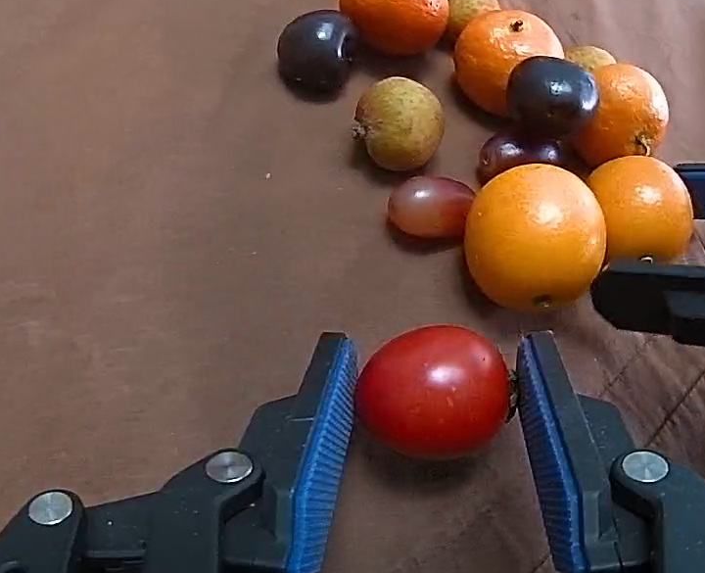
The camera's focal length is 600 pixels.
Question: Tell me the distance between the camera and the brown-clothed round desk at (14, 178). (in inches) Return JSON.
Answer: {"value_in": 6.4}

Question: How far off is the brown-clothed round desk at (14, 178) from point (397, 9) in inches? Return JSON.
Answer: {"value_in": 5.3}

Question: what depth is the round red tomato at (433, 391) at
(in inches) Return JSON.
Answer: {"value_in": 4.4}

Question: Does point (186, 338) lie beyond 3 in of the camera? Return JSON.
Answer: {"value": true}

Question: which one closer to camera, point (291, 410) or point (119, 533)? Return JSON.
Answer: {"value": "point (119, 533)"}

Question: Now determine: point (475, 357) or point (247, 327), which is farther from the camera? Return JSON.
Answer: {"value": "point (247, 327)"}

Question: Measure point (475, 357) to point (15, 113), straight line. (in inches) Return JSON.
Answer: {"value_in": 6.4}

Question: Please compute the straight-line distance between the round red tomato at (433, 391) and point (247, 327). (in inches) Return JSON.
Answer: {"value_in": 2.3}

